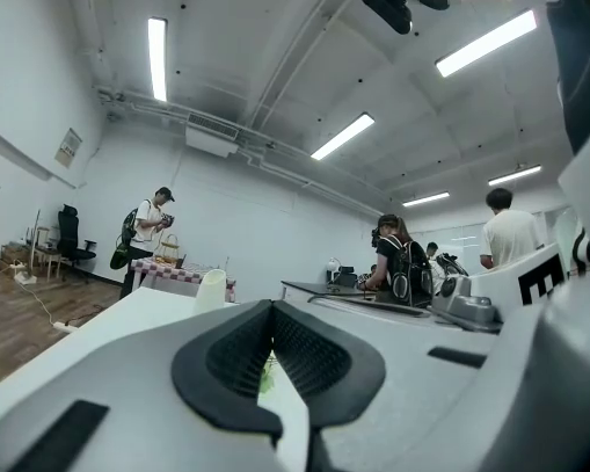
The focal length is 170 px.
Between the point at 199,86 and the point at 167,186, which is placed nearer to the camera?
the point at 199,86

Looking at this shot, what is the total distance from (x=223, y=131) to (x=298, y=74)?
58.50 inches

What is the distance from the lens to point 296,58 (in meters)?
1.644

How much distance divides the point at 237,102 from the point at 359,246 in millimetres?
4646

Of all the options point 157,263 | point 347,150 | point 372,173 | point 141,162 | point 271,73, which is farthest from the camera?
point 372,173

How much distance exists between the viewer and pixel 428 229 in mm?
4641

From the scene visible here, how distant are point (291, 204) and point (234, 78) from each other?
8.903 ft

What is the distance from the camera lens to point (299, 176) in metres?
3.397

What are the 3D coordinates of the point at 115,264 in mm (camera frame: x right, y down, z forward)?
(-2186, 427, 1515)

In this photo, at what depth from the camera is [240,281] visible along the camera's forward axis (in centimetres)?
331.1

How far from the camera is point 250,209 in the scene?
3.463 metres

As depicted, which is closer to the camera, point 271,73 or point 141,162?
point 271,73

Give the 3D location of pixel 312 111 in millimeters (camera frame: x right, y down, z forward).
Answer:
(361, -2179, 2673)

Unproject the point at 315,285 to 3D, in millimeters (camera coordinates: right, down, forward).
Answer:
(284, 669, 2341)

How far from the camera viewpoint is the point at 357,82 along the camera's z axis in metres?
2.014

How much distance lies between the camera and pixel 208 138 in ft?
8.212

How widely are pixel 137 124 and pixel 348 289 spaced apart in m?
4.866

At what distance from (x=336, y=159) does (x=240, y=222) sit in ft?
9.076

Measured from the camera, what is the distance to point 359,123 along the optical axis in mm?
1922

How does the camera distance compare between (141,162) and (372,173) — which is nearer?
(141,162)

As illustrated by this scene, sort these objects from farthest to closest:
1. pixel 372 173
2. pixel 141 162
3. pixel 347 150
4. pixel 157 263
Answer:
1. pixel 372 173
2. pixel 347 150
3. pixel 141 162
4. pixel 157 263

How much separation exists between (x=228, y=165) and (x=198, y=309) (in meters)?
3.494

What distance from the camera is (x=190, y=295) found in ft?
8.890
